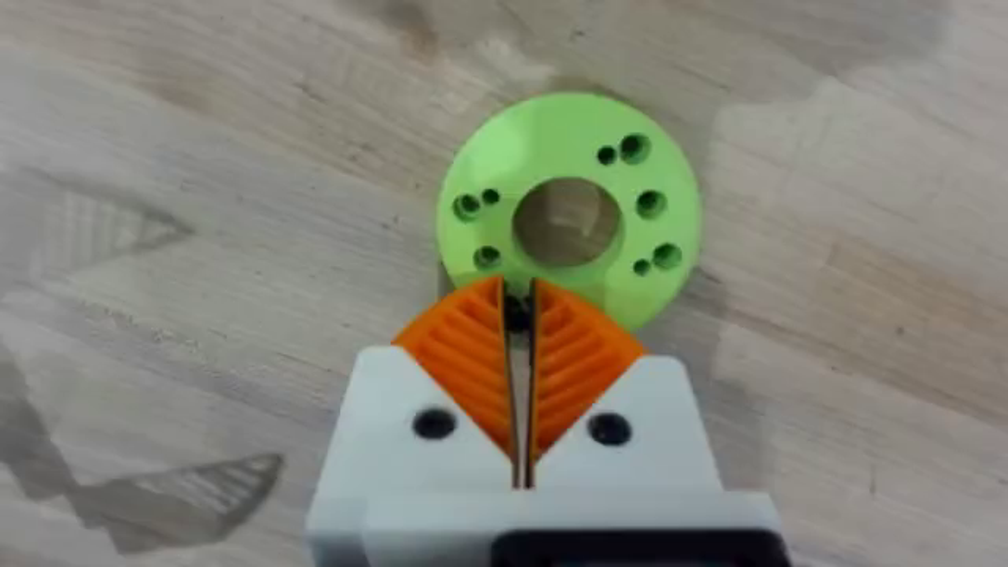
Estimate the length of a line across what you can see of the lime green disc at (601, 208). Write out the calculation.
True span ≈ 8.6 cm
Edges: (449, 171), (699, 233)
Span in the image = √((699 - 449)² + (233 - 171)²) = 258 px
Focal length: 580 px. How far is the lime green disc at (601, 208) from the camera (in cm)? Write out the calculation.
Distance from the camera = focal length × true span / span in the image = 580 × 8.6 / 258 = 19.3 cm
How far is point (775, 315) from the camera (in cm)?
22.3
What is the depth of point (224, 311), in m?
0.231
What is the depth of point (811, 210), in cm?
20.9
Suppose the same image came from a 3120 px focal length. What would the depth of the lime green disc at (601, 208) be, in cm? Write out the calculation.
Distance from the camera = focal length × true span / span in the image = 3120 × 8.6 / 258 = 104.0 cm
